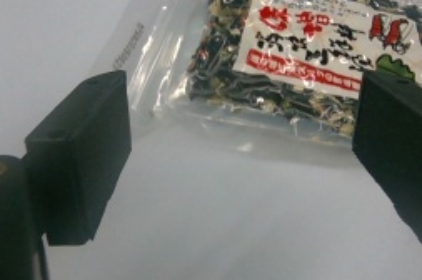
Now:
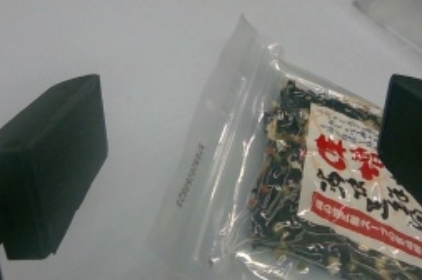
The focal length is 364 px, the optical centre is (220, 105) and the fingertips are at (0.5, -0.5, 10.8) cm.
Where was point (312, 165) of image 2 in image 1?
[252, 30]
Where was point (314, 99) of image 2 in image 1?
out of view
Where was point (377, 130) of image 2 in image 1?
out of view
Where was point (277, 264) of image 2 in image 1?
[214, 109]
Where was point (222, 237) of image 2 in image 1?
[161, 93]
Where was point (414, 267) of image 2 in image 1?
[349, 99]
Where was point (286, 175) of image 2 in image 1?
[224, 41]
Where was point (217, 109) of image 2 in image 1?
out of view
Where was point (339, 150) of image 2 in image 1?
[283, 16]
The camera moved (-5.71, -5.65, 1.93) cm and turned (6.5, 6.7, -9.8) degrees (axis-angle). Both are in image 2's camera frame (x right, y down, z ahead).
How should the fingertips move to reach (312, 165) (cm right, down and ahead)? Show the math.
In image 1: (252, 30)
Lens distortion: small
With the camera's turn undone = (252, 30) rotated by (-6.5, -6.7, 9.8) degrees = (218, 75)
Parallax in x = 218 − 312 = -94 px
Pixels from centre = 218 − 220 = -2 px
Depth = (focal length × move right − pixels from centre × move ahead) ÷ parallax = (364 × (-5.71) − (-2) × 1.93) ÷ (-94) = (-2078.44 − (-3.86)) ÷ (-94) = -2074.58 ÷ (-94) = 22.1 cm
Right of the camera = (x − centre x) × depth ÷ focal length = (312 − 220) × 22.1 ÷ 364 = 5.6 cm
Down from the camera = (y − centre y) × depth ÷ focal length = (165 − 105) × 22.1 ÷ 364 = 3.6 cm
Offset = (right, down, depth) − fingertips = (5.6, 3.6, 22.1) − (0.5, -0.5, 10.8) = (5.1, 4.1, 11.3) cm
Between the fingers? no
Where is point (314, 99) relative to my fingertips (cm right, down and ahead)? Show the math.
In image 1: out of view, so can't triangulate
Estimated depth ≈ 26.8 cm
Right of the camera = (x − centre x) × depth ÷ focal length = (314 − 220) × 26.8 ÷ 364 = 6.9 cm
Down from the camera = (y − centre y) × depth ÷ focal length = (99 − 105) × 26.8 ÷ 364 = -0.4 cm
Offset = (right, down, depth) − fingertips = (6.9, -0.4, 26.8) − (0.5, -0.5, 10.8) = (6.4, 0.1, 16.0) cm
Between the fingers? no
